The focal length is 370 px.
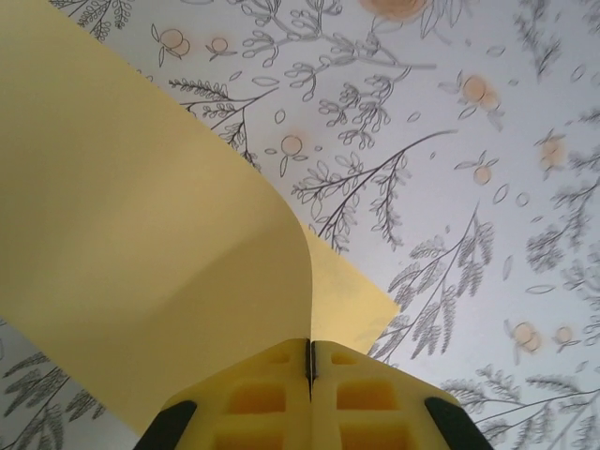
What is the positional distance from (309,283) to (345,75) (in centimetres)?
9.5

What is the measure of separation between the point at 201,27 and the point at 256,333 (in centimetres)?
13.2

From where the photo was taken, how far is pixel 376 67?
0.169 metres

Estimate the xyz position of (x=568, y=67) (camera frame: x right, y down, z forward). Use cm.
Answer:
(13.5, -8.0, 18.3)

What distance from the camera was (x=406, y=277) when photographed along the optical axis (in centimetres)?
15.8

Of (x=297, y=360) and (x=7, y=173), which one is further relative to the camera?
(x=7, y=173)

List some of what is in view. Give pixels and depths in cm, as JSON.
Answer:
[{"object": "flowered cloth", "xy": [469, 187], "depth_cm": 16.8}]

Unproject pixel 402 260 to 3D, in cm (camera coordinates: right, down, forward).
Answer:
(4.3, 1.5, 15.9)

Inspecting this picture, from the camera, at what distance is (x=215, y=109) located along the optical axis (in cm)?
15.6

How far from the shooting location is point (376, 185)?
0.162 metres

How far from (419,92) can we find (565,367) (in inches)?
5.58

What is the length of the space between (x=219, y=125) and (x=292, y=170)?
36 mm

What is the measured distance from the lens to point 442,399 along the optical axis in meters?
0.063

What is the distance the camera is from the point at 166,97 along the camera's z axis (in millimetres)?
152

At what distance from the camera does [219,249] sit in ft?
0.456

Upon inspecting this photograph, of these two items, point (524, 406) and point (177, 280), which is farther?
point (524, 406)

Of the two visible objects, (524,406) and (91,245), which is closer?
(91,245)

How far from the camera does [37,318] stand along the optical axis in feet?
0.428
